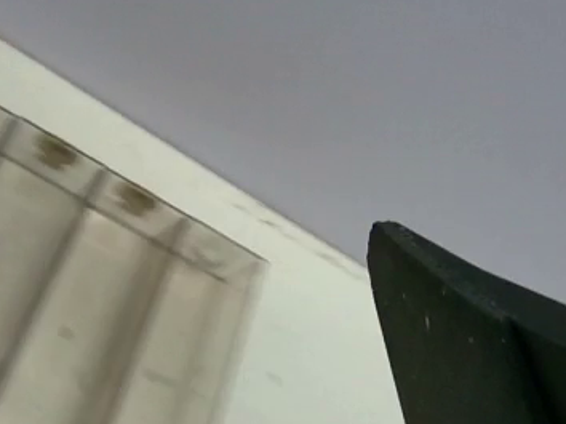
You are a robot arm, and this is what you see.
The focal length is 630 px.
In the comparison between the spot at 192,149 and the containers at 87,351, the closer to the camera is the containers at 87,351.
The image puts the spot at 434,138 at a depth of 52.4 cm.
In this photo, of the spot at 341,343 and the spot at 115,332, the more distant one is the spot at 341,343.
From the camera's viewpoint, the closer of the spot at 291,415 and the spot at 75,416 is the spot at 75,416.
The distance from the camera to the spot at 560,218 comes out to 57.0 cm.
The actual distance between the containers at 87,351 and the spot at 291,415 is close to 20.1 cm.
